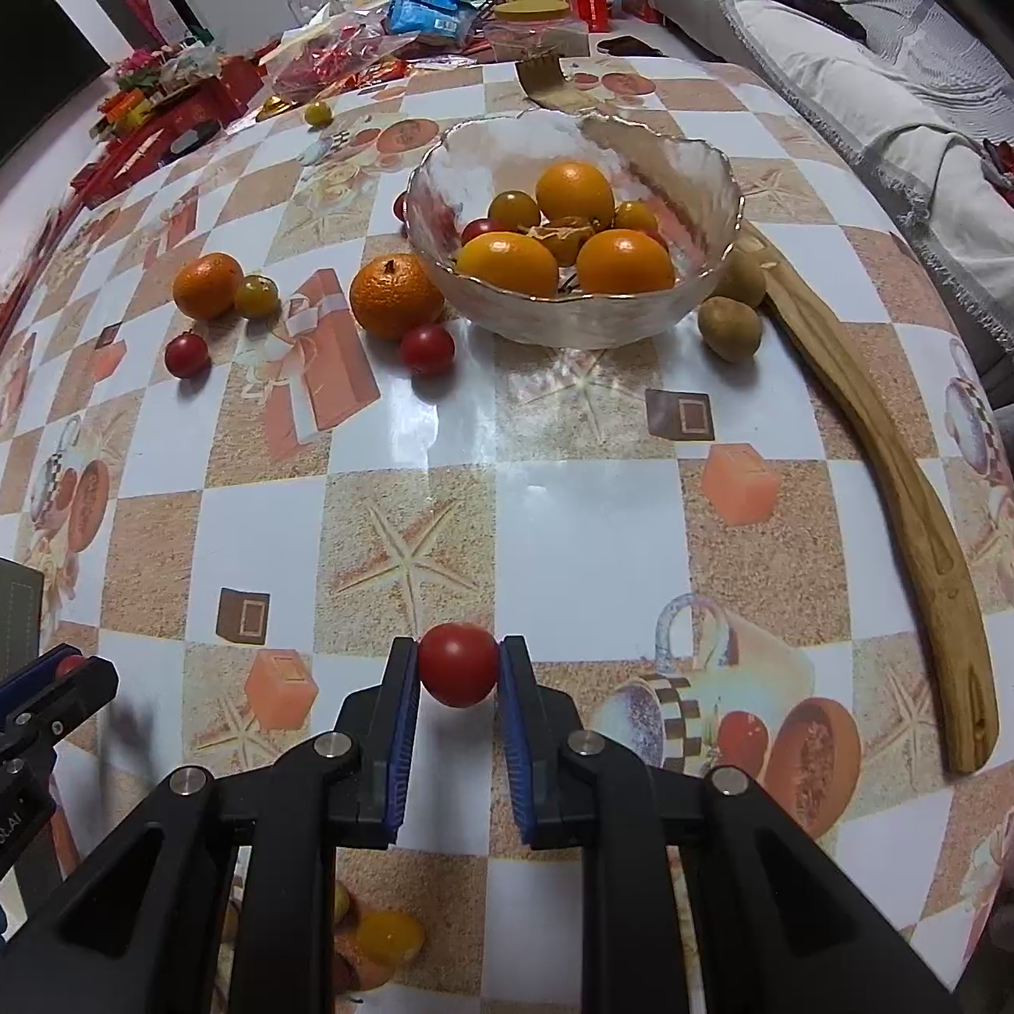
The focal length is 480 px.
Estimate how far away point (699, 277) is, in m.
0.11
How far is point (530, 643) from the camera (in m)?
0.14
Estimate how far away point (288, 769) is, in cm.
6.8
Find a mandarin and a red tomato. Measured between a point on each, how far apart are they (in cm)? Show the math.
Mandarin: at (398, 297), depth ≈ 16.0 cm
Red tomato: at (427, 349), depth ≈ 16.3 cm
Difference in the image plane ≈ 2.3 cm
Depth difference = 16.3 - 16.0 = 0.3 cm
Distance = √(difference in the image plane² + depth difference²) = √(2.3² + 0.3²) = 2.3 cm
